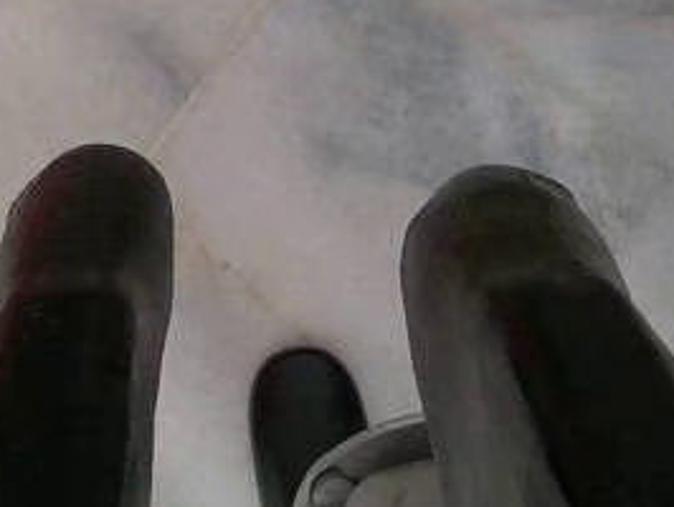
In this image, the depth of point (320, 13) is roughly 65 centimetres.
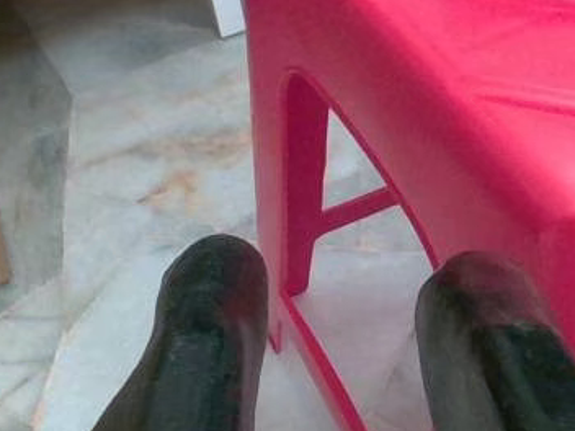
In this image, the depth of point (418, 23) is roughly 22 centimetres.
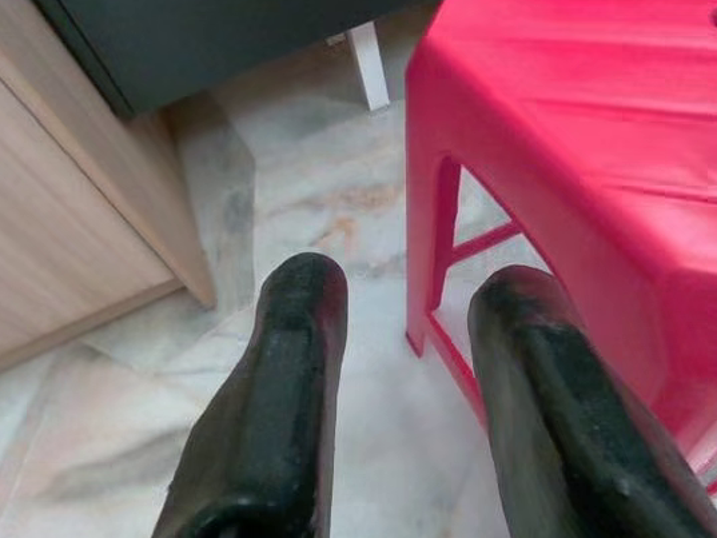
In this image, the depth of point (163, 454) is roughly 69 centimetres.
